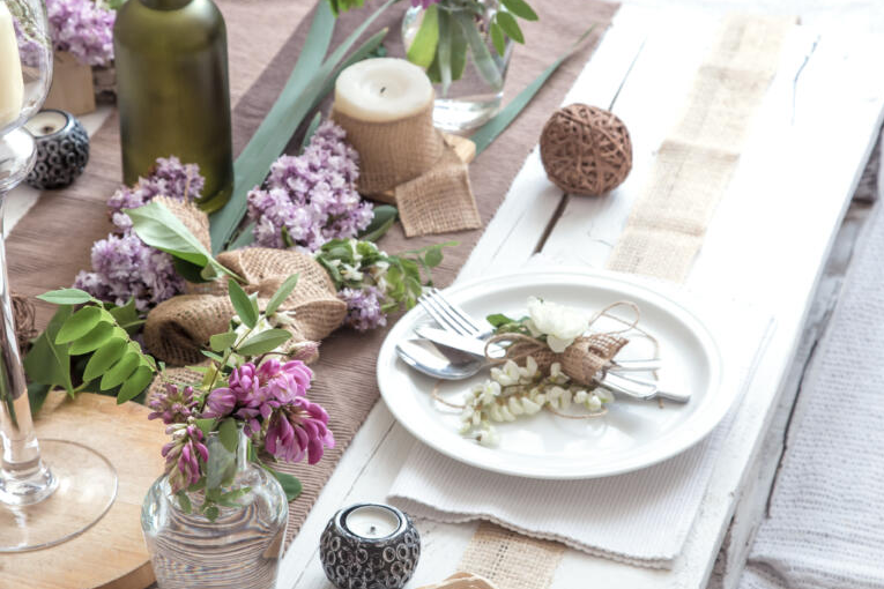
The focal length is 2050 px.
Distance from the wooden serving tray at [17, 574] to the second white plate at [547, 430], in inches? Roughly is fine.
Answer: Going straight from the second white plate at [547, 430] to the wooden serving tray at [17, 574] covers 15 in.
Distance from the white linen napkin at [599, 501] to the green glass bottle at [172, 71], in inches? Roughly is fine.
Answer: Going straight from the green glass bottle at [172, 71] to the white linen napkin at [599, 501] covers 18 in.
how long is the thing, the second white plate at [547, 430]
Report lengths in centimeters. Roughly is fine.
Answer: From one end to the other, the second white plate at [547, 430] is roughly 25 cm.
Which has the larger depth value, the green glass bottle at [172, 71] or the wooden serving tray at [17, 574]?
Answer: Comparing the wooden serving tray at [17, 574] and the green glass bottle at [172, 71], the more distant object is the green glass bottle.
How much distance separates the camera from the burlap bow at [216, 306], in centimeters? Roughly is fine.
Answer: The estimated depth of the burlap bow at [216, 306] from the camera is 144 cm.
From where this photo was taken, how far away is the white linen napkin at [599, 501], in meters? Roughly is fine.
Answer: Measured from the camera, the white linen napkin at [599, 501] is 1.36 m away.
